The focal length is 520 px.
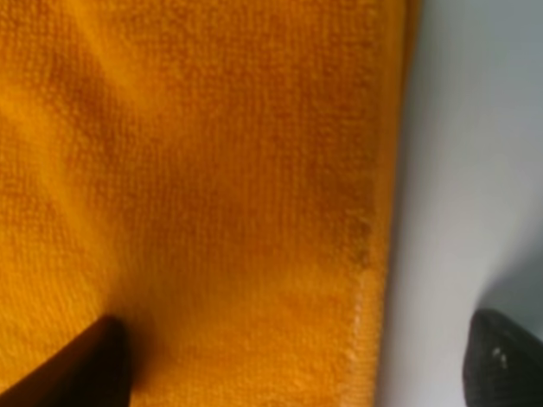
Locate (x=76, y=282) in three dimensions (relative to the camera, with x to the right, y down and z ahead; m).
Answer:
(-0.039, 0.016, 0.107)

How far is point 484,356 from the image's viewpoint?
111 mm

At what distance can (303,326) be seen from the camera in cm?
10.9

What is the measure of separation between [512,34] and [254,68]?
4.7cm

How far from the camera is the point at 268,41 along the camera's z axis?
9.4 centimetres

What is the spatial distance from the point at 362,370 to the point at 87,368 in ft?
0.18

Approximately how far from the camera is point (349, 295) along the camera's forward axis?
10.5 cm

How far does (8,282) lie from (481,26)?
10.3cm

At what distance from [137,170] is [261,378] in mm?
51

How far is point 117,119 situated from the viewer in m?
0.10

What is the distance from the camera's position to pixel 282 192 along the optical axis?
0.325 ft

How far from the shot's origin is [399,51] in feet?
0.31

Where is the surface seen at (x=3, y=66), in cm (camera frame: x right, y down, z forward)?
(-4.9, -2.5, 9.7)

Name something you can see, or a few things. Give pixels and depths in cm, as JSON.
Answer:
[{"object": "towel", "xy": [195, 186], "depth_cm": 10.0}, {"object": "bare table", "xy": [481, 151], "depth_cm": 10.0}]

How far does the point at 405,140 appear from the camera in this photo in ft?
0.33
